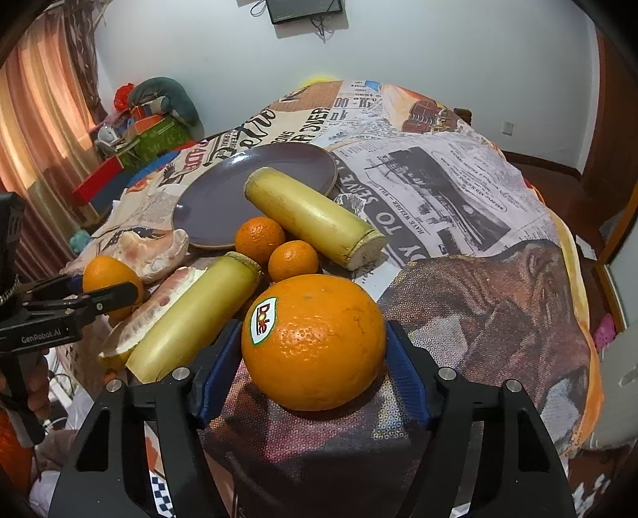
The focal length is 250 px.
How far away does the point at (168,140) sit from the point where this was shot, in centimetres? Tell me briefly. The point at (168,140) has a depth from the camera of 130.6 cm.
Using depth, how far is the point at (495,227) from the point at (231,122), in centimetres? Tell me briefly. The point at (495,227) and the point at (231,122) sit about 174.1 cm from each other.
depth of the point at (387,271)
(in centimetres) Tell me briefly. The point at (387,271) is at a depth of 16.3 cm.
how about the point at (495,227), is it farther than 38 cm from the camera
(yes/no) no
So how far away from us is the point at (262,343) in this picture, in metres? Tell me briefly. The point at (262,343) lies at roughly 0.088 m from the camera.
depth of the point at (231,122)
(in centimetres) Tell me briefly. The depth of the point at (231,122) is 144.7 cm.
